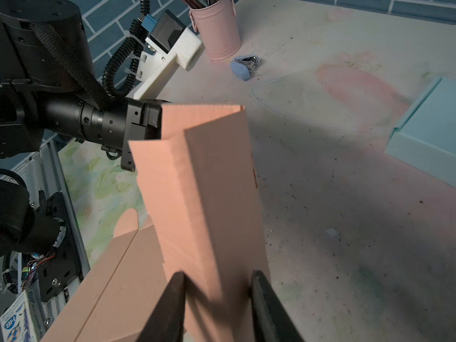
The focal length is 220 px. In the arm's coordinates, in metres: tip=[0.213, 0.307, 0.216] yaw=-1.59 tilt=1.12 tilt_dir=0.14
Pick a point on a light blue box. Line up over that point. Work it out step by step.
Light blue box: at (453, 136)
Going straight down, the gripper lands at: (213, 283)
Offset right in the image ≈ 0.234 m
Offset up in the image ≈ 0.147 m
Image right, in the arm's axes = (cos(yaw), sin(yaw)) = (cos(-1.59), sin(-1.59)) = (-0.019, -1.000)
Image up, in the arm's axes = (-sin(yaw), cos(yaw)) = (1.000, -0.019)
Move = offset right × image right + offset up × image up = 0.234 × (-0.019, -1.000) + 0.147 × (1.000, -0.019) = (0.143, -0.237) m
Target = tip + move = (0.213, 0.307) + (0.143, -0.237) = (0.356, 0.070) m
Length of the move = √(0.143² + (-0.237)²) = 0.277 m
Already lined up (within 0.02 m)? 0.277 ≥ 0.02, so no
